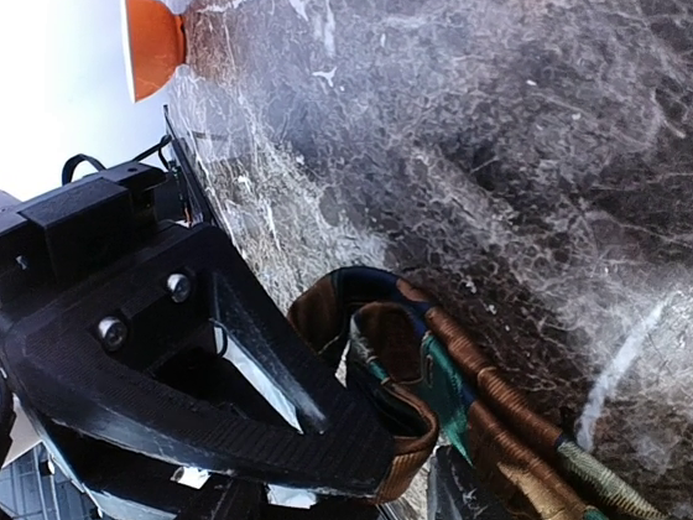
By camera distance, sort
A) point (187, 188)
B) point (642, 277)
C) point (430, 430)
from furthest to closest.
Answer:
point (187, 188) > point (430, 430) > point (642, 277)

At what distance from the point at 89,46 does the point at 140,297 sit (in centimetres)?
59.4

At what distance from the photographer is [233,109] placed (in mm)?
253

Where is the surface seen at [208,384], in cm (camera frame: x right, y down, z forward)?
(-4.5, 4.1, 13.1)

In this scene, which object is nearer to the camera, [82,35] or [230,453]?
[230,453]

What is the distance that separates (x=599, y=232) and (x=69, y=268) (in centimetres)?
11.2

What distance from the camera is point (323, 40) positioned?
0.438 feet

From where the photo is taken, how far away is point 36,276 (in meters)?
0.081

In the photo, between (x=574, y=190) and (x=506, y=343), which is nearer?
(x=574, y=190)

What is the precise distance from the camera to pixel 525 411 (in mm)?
85

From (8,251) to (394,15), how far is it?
0.366 feet

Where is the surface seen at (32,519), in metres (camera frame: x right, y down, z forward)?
(-3.344, 2.801, 3.083)

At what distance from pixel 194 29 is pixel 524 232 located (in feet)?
1.094

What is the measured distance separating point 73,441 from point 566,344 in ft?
0.406

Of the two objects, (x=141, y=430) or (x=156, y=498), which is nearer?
(x=141, y=430)

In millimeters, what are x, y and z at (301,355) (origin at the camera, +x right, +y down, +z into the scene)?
(-10, 22, 97)

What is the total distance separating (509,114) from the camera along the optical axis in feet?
0.258

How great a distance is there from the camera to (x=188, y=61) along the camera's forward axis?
13.73 inches

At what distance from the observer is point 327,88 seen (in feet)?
0.461

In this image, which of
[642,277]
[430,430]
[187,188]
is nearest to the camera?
[642,277]

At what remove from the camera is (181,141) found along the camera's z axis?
50.2 cm

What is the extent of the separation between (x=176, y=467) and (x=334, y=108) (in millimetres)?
128

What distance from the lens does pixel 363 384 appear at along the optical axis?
0.112 metres
